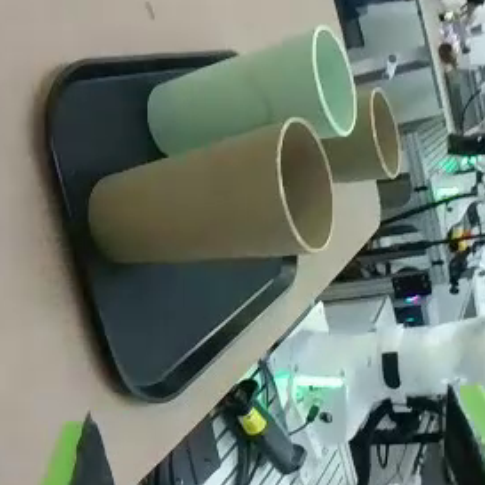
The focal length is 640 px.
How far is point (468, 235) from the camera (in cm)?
241.6
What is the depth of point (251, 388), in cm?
81.3
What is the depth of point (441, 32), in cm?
222.4
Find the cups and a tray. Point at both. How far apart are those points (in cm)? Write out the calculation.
Cups: at (246, 103), depth: about 47.3 cm
Tray: at (164, 324), depth: about 48.4 cm
Difference across the image: about 18.0 cm
Depth difference = 48.4 - 47.3 = 1.1 cm
Straight-line distance = sqrt(difference across the image^2 + depth difference^2) = sqrt(18.0^2 + 1.1^2) = 18.0 cm
